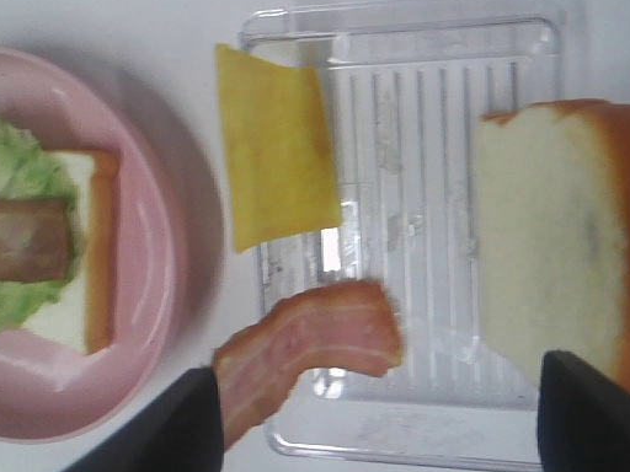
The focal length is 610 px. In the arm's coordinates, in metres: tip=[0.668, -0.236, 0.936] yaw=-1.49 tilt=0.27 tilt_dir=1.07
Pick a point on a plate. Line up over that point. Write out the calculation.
Plate: at (38, 392)
Spot straight below the gripper: (446, 226)
Offset right in the image: about -0.224 m
Offset up in the image: about -0.103 m
Image right, in the arm's axes = (cos(yaw), sin(yaw)) = (cos(-1.49), sin(-1.49)) = (0.081, -0.997)
Image up, in the arm's axes = (-sin(yaw), cos(yaw)) = (0.997, 0.081)
Move = offset right * image right + offset up * image up = -0.224 * (0.081, -0.997) + (-0.103) * (0.997, 0.081) = (-0.121, 0.215) m
New position = tip + move = (0.668, -0.236) + (-0.121, 0.215) = (0.547, -0.021) m
Length of the move = sqrt((-0.121)^2 + 0.215^2) = 0.247 m
Lined up already (within 0.02 m)? 0.247 >= 0.02, so no
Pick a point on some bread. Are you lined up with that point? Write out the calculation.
Bread: at (587, 214)
Spot straight below the gripper: (446, 226)
Offset right in the image: about 0.048 m
Offset up in the image: about 0.027 m
Image right, in the arm's axes = (cos(yaw), sin(yaw)) = (cos(-1.49), sin(-1.49)) = (0.081, -0.997)
Image up, in the arm's axes = (-sin(yaw), cos(yaw)) = (0.997, 0.081)
Move = offset right * image right + offset up * image up = 0.048 * (0.081, -0.997) + 0.027 * (0.997, 0.081) = (0.031, -0.046) m
New position = tip + move = (0.668, -0.236) + (0.031, -0.046) = (0.699, -0.282) m
Length of the move = sqrt(0.031^2 + (-0.046)^2) = 0.055 m
Lined up (within 0.02 m)? 0.055 >= 0.02, so no
